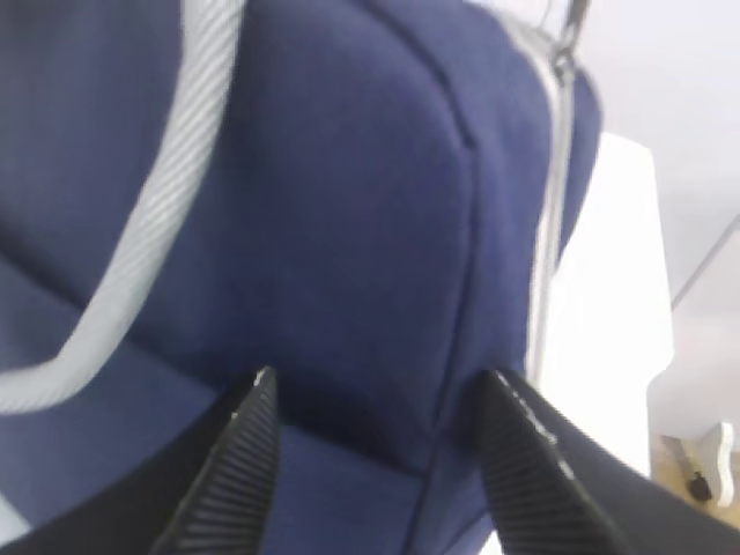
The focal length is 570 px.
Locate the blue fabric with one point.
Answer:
(347, 231)

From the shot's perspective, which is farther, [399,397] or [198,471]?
[399,397]

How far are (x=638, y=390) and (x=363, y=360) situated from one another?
0.314 m

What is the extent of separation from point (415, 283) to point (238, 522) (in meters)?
0.050

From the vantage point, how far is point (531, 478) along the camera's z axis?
0.088m

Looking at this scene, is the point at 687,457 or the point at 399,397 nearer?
the point at 399,397

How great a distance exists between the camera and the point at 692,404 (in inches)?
47.74

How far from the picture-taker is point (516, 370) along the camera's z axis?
0.119 metres

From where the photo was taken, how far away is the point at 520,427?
0.093 metres

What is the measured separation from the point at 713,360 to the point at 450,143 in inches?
48.60

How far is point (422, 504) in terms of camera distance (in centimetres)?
12.3

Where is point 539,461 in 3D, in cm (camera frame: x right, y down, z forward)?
(2.5, 3.0, 8.5)

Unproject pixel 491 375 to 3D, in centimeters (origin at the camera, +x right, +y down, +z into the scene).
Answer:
(2.4, 2.3, 11.0)

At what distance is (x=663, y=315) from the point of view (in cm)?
43.8

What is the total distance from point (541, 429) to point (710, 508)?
1.422 metres

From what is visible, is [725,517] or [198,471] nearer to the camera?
[198,471]

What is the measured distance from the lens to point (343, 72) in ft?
0.323

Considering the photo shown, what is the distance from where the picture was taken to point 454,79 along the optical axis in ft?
0.320
